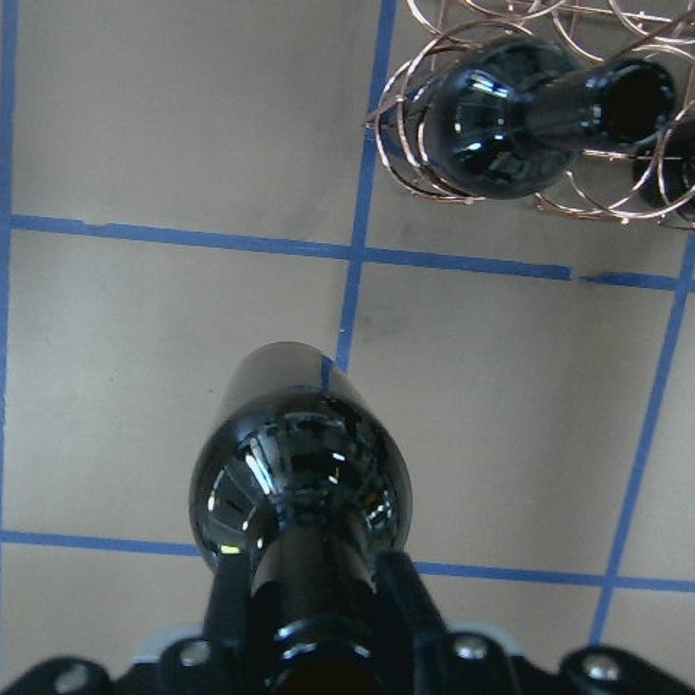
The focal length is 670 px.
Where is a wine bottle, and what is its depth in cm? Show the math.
Pixel: (511, 109)
Edges: (510, 38), (570, 162)
Apparent size = sqrt((570 - 510)**2 + (162 - 38)**2) = 138 px
Physical size ~ 5.9 cm
Depth = focal length * physical size / apparent size = 670 * 5.9 / 138 = 28.6 cm
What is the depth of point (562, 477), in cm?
51.2
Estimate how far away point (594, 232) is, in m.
0.470
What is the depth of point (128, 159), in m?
0.452
